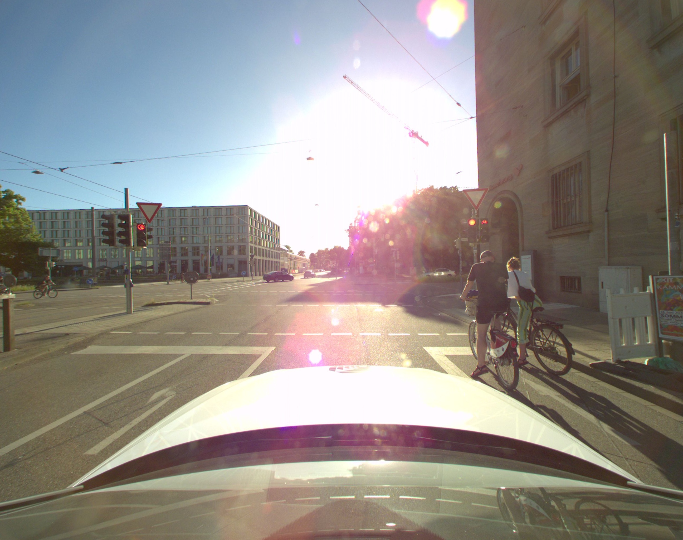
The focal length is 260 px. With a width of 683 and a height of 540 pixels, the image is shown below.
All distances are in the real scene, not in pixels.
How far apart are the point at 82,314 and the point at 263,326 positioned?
27.3 feet

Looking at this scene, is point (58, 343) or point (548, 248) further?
point (548, 248)

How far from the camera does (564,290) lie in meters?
8.90

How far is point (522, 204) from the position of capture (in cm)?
1091

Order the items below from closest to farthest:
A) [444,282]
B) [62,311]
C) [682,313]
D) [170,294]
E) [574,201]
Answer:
1. [682,313]
2. [574,201]
3. [62,311]
4. [170,294]
5. [444,282]

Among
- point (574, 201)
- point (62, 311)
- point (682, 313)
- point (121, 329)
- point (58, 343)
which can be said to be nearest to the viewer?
point (682, 313)

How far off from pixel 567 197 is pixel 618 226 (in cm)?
224

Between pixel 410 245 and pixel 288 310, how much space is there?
3599 centimetres

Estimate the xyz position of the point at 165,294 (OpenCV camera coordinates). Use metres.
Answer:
(-12.67, 1.82, 17.90)

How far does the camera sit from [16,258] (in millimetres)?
37824

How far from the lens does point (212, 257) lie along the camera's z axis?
7625 cm

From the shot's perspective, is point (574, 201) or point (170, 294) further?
point (170, 294)

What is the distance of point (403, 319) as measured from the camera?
318 inches

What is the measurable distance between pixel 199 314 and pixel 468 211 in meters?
42.8

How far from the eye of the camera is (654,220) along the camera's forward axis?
6.20 meters

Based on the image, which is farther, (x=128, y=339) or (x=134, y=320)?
(x=134, y=320)

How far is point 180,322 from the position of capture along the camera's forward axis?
7704mm

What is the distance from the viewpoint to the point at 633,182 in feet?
21.7

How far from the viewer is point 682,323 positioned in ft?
11.2

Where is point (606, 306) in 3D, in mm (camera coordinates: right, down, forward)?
(3729, 535, 3668)

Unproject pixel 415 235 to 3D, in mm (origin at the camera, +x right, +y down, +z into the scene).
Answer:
(11284, -5268, 41639)

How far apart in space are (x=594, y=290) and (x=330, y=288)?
15.5 metres

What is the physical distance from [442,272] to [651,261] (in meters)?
26.7
